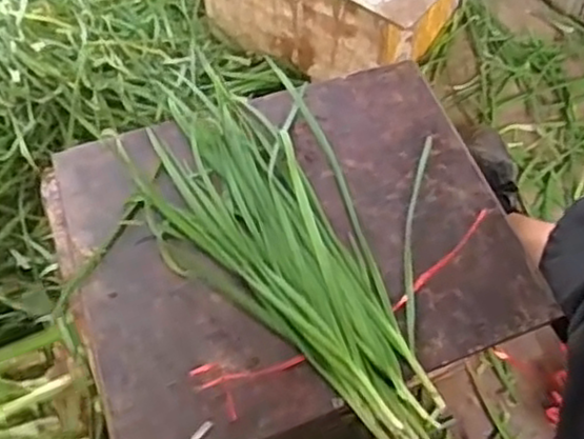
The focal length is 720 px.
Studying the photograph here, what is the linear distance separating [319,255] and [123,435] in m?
0.238

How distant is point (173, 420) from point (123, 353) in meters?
0.082

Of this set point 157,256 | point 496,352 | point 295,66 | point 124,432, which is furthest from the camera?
point 295,66

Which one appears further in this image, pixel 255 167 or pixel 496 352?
pixel 496 352

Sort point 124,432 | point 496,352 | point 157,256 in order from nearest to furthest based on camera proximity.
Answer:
point 124,432 → point 157,256 → point 496,352

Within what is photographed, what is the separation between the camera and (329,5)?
102.8cm

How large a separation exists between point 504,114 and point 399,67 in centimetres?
38.1

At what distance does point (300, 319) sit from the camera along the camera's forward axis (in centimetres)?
71.2

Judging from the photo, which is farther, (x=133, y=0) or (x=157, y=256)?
(x=133, y=0)

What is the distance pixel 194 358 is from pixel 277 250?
0.424 ft

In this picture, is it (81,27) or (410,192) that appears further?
(81,27)

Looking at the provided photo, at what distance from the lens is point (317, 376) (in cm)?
71.6

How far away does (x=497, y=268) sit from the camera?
2.525ft

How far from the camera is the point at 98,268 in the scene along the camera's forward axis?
760mm

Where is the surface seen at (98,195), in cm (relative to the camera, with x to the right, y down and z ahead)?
(-20.1, -2.8, 78.8)

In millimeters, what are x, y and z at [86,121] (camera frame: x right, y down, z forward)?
(-306, -151, 1116)

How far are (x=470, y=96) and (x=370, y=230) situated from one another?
535mm

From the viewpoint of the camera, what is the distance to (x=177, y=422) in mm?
691

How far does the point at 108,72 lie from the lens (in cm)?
115.5

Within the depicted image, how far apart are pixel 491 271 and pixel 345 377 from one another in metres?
0.203

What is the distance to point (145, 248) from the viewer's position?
767mm

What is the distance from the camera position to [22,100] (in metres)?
1.095

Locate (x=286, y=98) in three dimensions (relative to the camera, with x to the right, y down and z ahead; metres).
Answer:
(-0.005, -0.148, 0.869)
